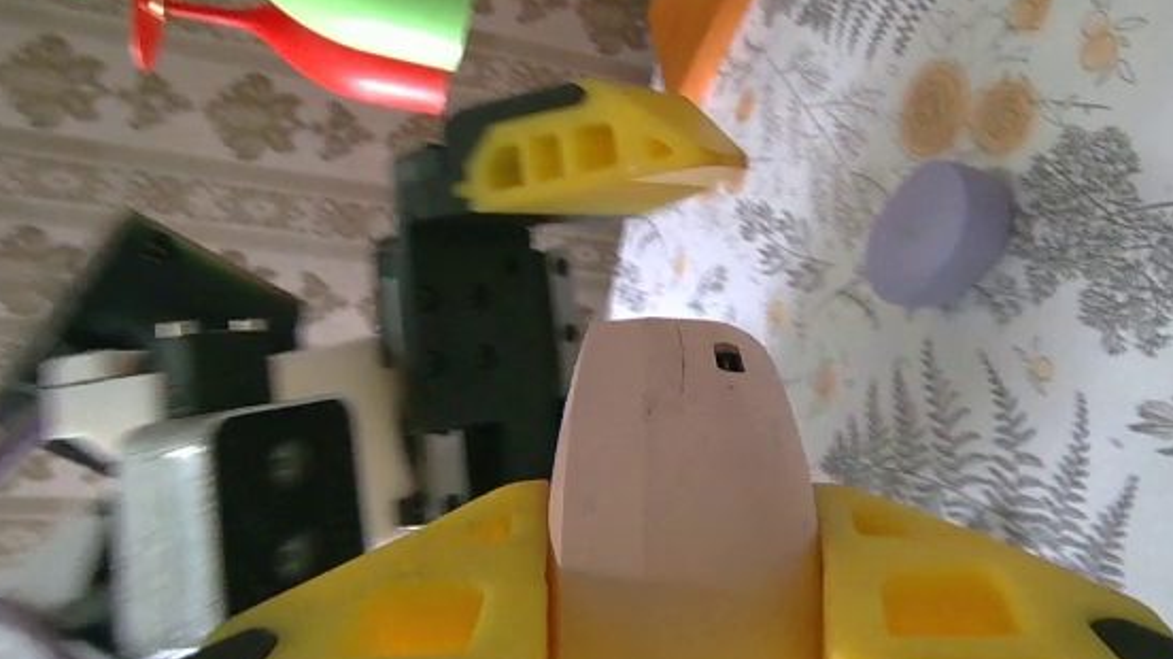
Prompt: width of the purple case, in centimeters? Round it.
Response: The purple case is roughly 5 cm across.

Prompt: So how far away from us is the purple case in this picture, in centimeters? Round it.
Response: The depth of the purple case is 28 cm.

